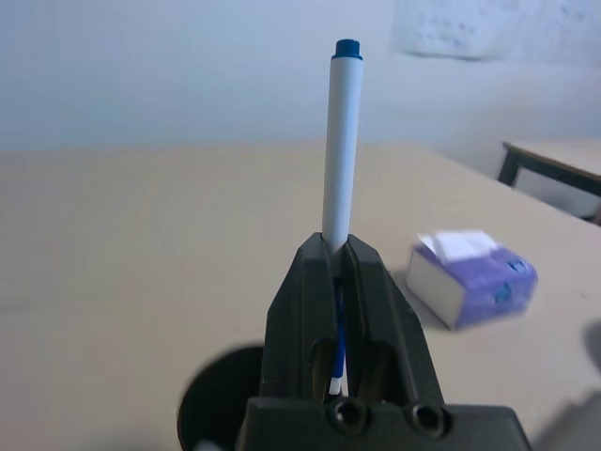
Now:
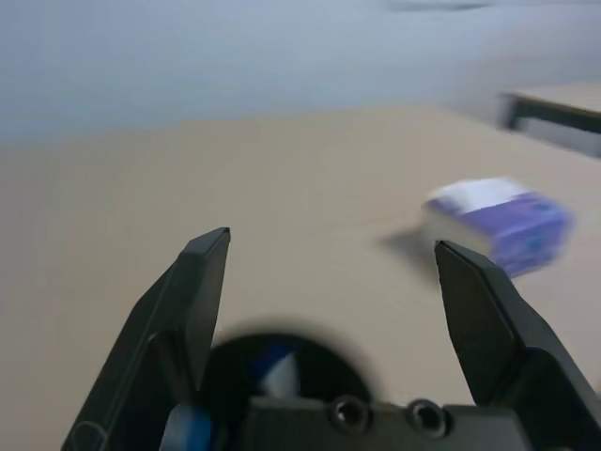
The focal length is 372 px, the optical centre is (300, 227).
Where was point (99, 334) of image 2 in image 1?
[110, 335]
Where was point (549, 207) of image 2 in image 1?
[515, 264]
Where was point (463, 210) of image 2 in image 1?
[442, 259]
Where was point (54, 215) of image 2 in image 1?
[75, 220]
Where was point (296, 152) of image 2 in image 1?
[301, 184]
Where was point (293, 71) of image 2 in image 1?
[306, 106]
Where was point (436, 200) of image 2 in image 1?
[420, 246]
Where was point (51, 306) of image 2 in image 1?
[69, 305]
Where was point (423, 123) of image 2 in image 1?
[422, 168]
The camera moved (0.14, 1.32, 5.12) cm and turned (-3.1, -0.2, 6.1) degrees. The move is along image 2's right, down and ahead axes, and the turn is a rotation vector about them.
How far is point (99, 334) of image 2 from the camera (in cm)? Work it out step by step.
In image 1: (110, 335)
Lens distortion: small
With the camera's turn undone = (110, 335) rotated by (3.1, 0.2, -6.1) degrees = (126, 332)
Disparity in x = 126 − 99 = 27 px
Pixels from centre = 126 − 300 = -174 px
Depth = (focal length × move right − pixels from centre × move ahead) / disparity = (372 × 0.14 − (-174) × 5.12) / 27 = (52.08 − (-890.88)) / 27 = 942.96 / 27 = 34.9 cm
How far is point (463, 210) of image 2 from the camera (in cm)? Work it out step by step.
In image 1: (442, 259)
Lens distortion: small
With the camera's turn undone = (442, 259) rotated by (3.1, 0.2, -6.1) degrees = (445, 224)
Disparity in x = 445 − 463 = -18 px
Pixels from centre = 445 − 300 = 145 px
Depth = (focal length × move right − pixels from centre × move ahead) / disparity = (372 × 0.14 − 145 × 5.12) / (-18) = (52.08 − 742.4) / (-18) = -690.32 / (-18) = 38.4 cm
